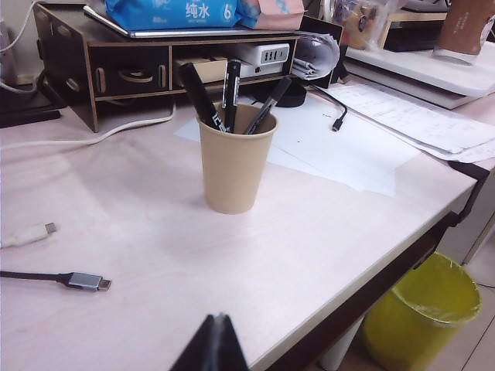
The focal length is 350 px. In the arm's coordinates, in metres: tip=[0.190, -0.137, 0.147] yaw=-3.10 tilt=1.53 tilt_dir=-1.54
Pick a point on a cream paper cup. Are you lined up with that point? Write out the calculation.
Cream paper cup: pixel (233, 165)
Going straight down, the gripper lands: below the picture
Error right in the picture ≈ -0.003 m
Error up in the picture ≈ 0.221 m
Picture right, in the arm's axes = (cos(yaw), sin(yaw)) = (cos(-3.10), sin(-3.10)) = (-0.999, -0.042)
Picture up, in the arm's axes = (-sin(yaw), cos(yaw)) = (0.042, -0.999)
Move = error right × picture right + error up × picture up = -0.003 × (-0.999, -0.042) + 0.221 × (0.042, -0.999) = (0.012, -0.221) m
Target = tip + move = (0.190, -0.137) + (0.012, -0.221) = (0.202, -0.358) m
Length of the move = √(0.012² + (-0.221)²) = 0.221 m
Lined up (within 0.02 m)? 0.221 ≥ 0.02, so no
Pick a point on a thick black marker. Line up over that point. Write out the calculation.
Thick black marker: pixel (199, 94)
Going straight down, the gripper lands: below the picture
Error right in the picture ≈ -0.037 m
Error up in the picture ≈ 0.228 m
Picture right, in the arm's axes = (cos(yaw), sin(yaw)) = (cos(-3.10), sin(-3.10)) = (-0.999, -0.042)
Picture up, in the arm's axes = (-sin(yaw), cos(yaw)) = (0.042, -0.999)
Move = error right × picture right + error up × picture up = -0.037 × (-0.999, -0.042) + 0.228 × (0.042, -0.999) = (0.047, -0.226) m
Target = tip + move = (0.190, -0.137) + (0.047, -0.226) = (0.237, -0.363) m
Length of the move = √(0.047² + (-0.226)²) = 0.231 m
Lined up before moving (within 0.02 m)? 0.231 ≥ 0.02, so no
